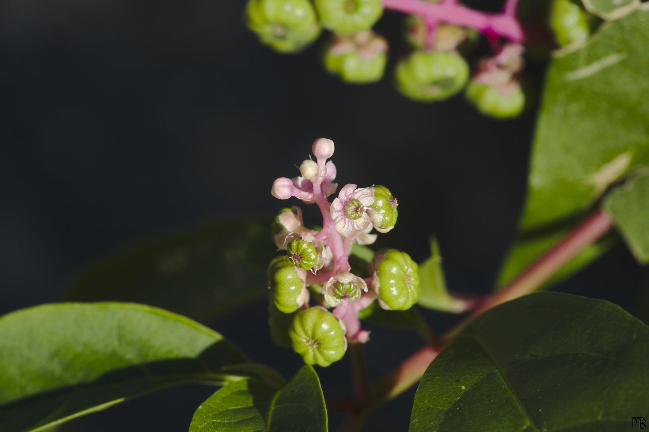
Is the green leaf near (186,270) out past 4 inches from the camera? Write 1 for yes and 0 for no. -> 1
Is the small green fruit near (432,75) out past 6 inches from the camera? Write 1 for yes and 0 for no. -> 0
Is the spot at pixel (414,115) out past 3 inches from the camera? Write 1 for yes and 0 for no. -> 1
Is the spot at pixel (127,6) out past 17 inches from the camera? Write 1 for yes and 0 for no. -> 0
